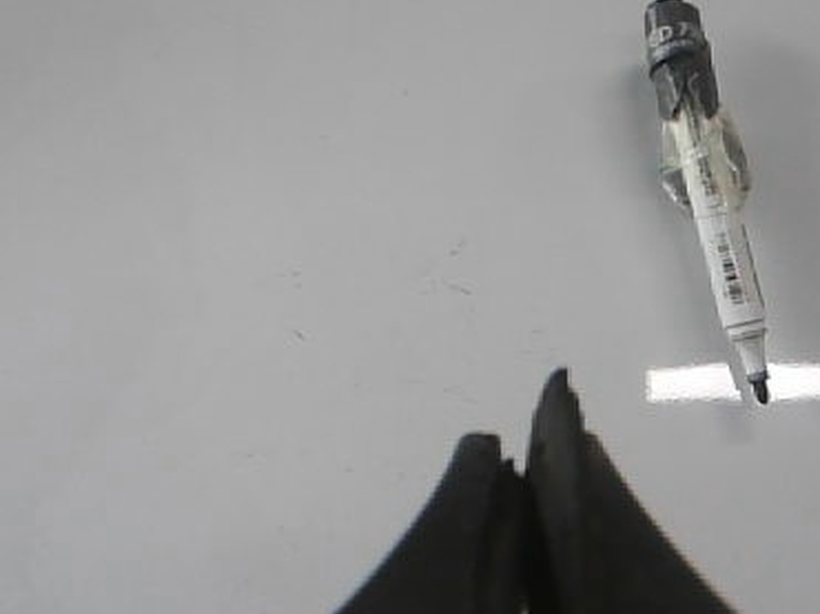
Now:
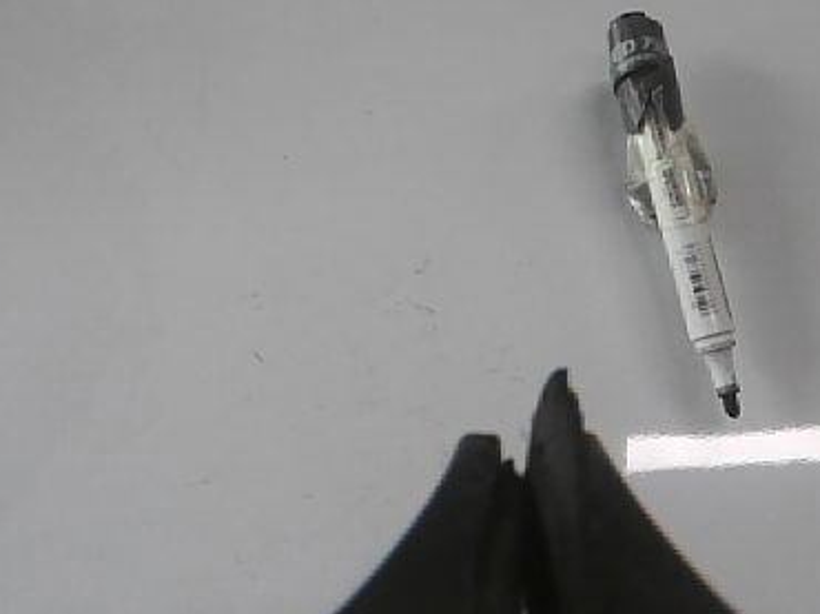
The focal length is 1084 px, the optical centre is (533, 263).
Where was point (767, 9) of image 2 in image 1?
out of view
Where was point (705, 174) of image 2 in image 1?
[739, 161]
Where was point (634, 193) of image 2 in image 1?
[669, 179]
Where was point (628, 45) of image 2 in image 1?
[664, 31]
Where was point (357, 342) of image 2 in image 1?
[395, 323]
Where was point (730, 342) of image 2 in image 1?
[761, 330]
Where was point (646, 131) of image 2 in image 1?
[681, 118]
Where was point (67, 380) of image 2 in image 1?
[114, 357]
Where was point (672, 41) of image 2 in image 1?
[706, 24]
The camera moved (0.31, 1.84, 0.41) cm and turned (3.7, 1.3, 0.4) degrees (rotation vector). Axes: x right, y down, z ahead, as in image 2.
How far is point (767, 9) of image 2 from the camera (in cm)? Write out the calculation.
Match in image 1: out of view, so can't triangulate
Estimated depth: about 39.4 cm
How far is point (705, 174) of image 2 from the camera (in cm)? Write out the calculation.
Match in image 1: (739, 161)
Lens distortion: small
Corrected for the turn = (739, 161) rotated by (-3.7, -1.3, -0.4) degrees = (712, 230)
Disparity in y = 230 - 174 = 56 px
Pixels from centre = 230 - 263 = -33 px
Depth = (focal length * move down - pixels from centre * move ahead) / disparity = (1084 * 1.84 - (-33) * 0.41) / 56 = (1994.56 - (-13.53)) / 56 = 2008.09 / 56 = 35.9 cm
